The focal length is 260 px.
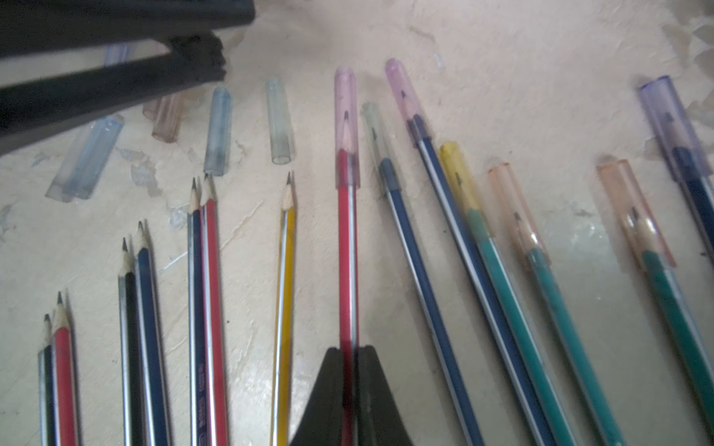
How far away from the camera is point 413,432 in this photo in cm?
11.8

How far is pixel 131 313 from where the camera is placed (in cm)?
13.1

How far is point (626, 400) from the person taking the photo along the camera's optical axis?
0.115 m

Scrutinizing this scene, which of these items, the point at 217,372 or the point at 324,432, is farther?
the point at 217,372

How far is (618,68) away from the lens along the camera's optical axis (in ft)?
0.450

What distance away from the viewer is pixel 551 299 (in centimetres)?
11.5

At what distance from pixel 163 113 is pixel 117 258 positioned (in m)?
0.082

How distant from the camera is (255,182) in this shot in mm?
143

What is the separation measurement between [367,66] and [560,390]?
17.4 cm

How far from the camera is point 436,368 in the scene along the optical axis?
0.399 ft

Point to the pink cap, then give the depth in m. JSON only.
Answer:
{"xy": [346, 119], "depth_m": 0.143}

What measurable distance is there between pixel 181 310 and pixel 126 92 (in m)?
0.099

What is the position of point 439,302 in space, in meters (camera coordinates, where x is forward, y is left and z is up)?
(0.126, -0.039, -0.035)

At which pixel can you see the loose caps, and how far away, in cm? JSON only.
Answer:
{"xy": [217, 130], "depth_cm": 14.4}

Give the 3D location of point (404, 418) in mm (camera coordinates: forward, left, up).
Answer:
(119, -21, -81)

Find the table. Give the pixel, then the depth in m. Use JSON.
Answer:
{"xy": [527, 46], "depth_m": 0.143}

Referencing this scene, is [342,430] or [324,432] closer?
[324,432]

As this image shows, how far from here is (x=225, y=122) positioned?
14.8 centimetres

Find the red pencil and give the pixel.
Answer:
(346, 248)

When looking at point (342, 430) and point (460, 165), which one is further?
point (460, 165)

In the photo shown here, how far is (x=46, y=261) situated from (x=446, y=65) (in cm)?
24.9
